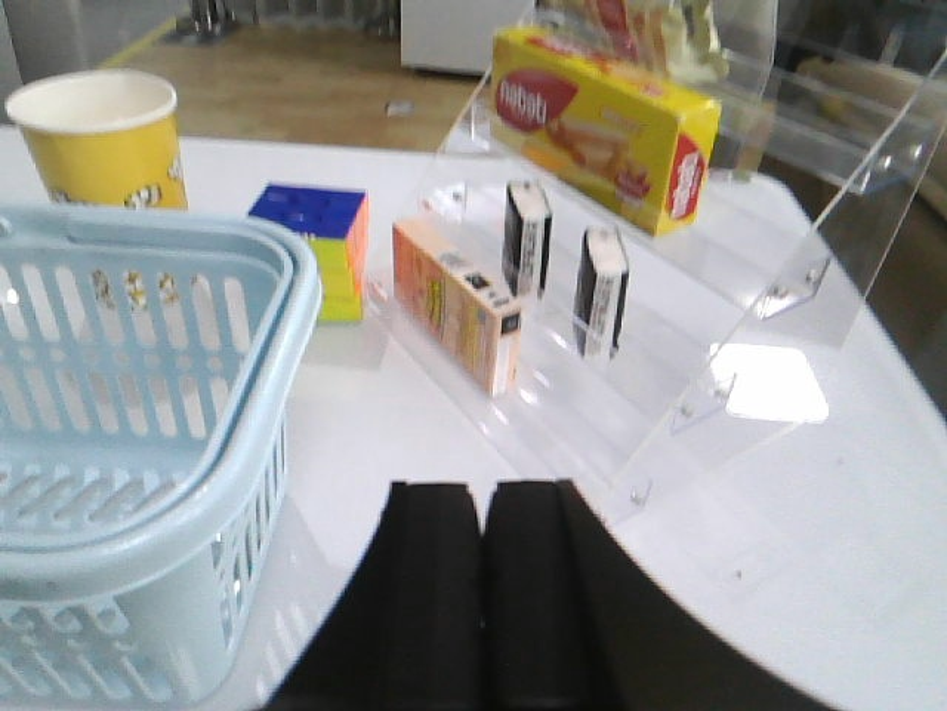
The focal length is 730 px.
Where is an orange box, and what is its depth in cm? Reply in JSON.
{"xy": [619, 132], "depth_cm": 48.1}
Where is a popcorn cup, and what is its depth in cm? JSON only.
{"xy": [99, 129], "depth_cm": 51.8}
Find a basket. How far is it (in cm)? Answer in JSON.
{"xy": [156, 329], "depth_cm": 43.1}
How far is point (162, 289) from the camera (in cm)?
42.0
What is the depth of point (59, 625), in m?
0.29
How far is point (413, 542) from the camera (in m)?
0.10
